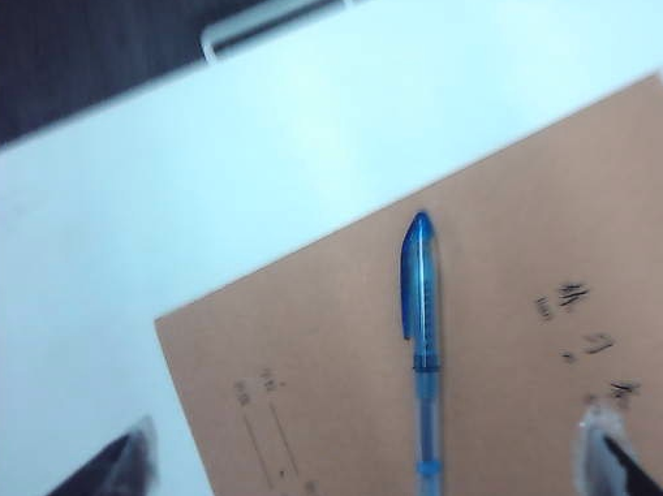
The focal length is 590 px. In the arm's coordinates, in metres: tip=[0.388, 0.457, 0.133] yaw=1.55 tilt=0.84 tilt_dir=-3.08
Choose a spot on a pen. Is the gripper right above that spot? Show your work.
Pen: at (418, 266)
Going straight down, the gripper lands at: (426, 406)
Offset right in the picture ≈ -0.002 m
Offset up in the picture ≈ 0.058 m
Picture right, in the arm's axes = (cos(yaw), sin(yaw)) = (cos(1.55), sin(1.55)) = (0.021, 1.000)
Picture up, in the arm's axes = (-sin(yaw), cos(yaw)) = (-1.000, 0.021)
Move = offset right × picture right + offset up × picture up = -0.002 × (0.021, 1.000) + 0.058 × (-1.000, 0.021) = (-0.058, -0.001) m
New position = tip + move = (0.388, 0.457) + (-0.058, -0.001) = (0.330, 0.456) m
Distance to move = √((-0.058)² + (-0.001)²) = 0.058 m
Lined up (within 0.02 m)? 0.058 ≥ 0.02, so no
